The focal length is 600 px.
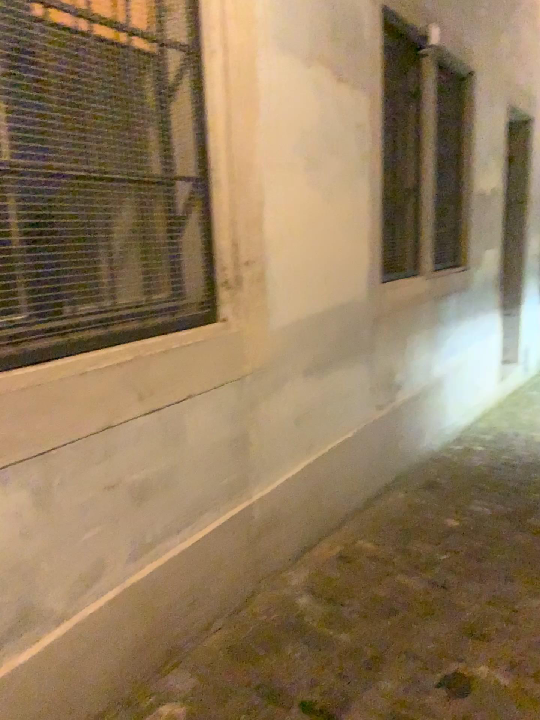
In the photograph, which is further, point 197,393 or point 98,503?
point 197,393

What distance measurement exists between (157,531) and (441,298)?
9.69ft

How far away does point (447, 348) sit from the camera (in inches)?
167

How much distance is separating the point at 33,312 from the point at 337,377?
1518 millimetres

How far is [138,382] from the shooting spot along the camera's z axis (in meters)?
1.59

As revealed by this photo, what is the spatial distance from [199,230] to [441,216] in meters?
2.75

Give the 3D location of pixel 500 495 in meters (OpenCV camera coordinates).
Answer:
(1.22, 0.75, 3.17)

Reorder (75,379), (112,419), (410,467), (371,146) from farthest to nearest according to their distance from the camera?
(410,467), (371,146), (112,419), (75,379)

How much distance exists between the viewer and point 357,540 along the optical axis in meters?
2.60

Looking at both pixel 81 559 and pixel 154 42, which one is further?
pixel 154 42

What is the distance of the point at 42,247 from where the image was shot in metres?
1.45

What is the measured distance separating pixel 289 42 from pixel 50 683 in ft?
6.85

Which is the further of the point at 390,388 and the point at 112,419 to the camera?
the point at 390,388

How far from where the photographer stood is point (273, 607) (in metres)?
2.08

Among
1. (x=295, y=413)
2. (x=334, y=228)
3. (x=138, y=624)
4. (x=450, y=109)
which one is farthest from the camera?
(x=450, y=109)

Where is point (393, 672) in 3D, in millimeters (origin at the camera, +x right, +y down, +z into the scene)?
(366, 939, 1762)

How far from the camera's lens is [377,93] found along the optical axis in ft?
9.47

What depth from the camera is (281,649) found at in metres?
1.85

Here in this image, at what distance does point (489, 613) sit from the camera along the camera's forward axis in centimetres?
207

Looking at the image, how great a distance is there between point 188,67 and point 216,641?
1.77 meters

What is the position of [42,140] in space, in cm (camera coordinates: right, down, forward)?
(-53, -50, 141)

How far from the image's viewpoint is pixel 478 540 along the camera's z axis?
2641mm

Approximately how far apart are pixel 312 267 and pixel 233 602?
50.6 inches
